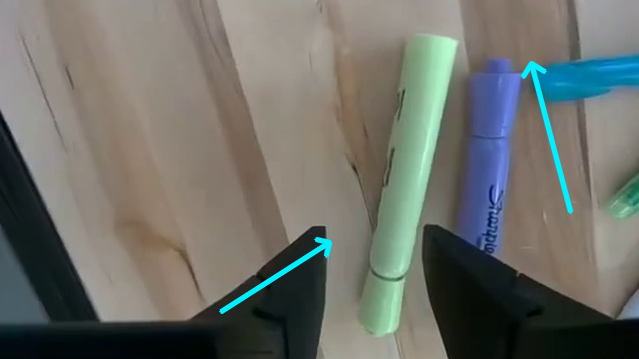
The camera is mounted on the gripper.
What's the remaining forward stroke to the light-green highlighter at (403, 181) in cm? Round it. 4
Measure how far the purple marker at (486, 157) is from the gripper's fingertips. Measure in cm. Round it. 6
